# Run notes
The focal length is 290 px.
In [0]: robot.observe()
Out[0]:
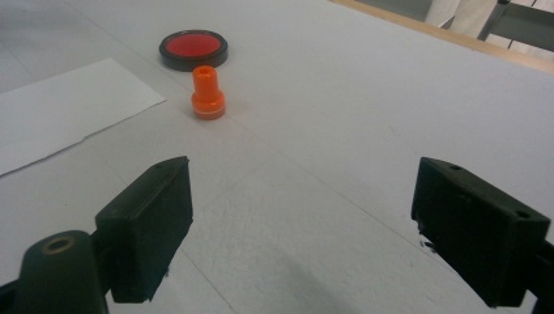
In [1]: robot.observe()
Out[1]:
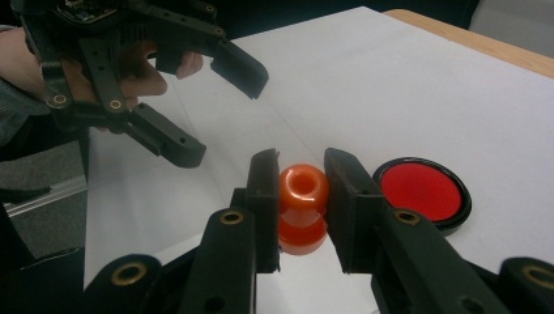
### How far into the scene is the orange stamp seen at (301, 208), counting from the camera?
Around 8 cm.

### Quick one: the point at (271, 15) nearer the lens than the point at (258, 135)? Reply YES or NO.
NO.

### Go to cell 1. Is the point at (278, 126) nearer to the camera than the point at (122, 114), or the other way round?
The point at (122, 114).

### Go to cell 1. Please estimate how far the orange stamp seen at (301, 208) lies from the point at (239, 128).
Around 23 cm.

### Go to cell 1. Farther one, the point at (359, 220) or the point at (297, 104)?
The point at (297, 104).

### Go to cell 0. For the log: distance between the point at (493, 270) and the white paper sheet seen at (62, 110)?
Around 28 cm.

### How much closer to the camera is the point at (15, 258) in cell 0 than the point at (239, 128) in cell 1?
16 cm.

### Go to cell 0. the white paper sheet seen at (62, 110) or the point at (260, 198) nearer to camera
The point at (260, 198).

